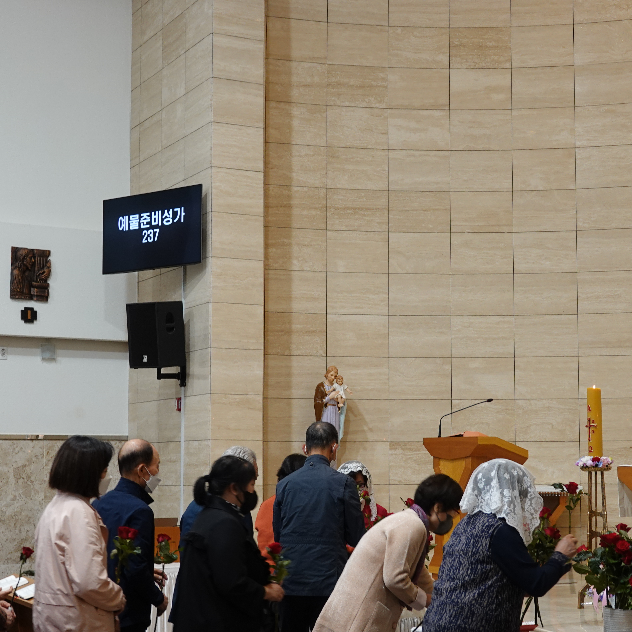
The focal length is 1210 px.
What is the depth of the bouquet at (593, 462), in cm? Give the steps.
Opposite edges: (575, 462), (612, 463)
True span ~ 25.4 cm
Span in the image = sqrt((612 - 575)**2 + (463 - 462)**2) = 37 px
Distance = focal length * true span / span in the image = 1210 * 25.4 / 37 = 830.6 cm
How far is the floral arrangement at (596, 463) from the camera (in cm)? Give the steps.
Opposite edges: (576, 461), (612, 463)
True span ~ 25.3 cm
Span in the image = sqrt((612 - 576)**2 + (463 - 461)**2) = 36 px
Distance = focal length * true span / span in the image = 1210 * 25.3 / 36 = 850.4 cm
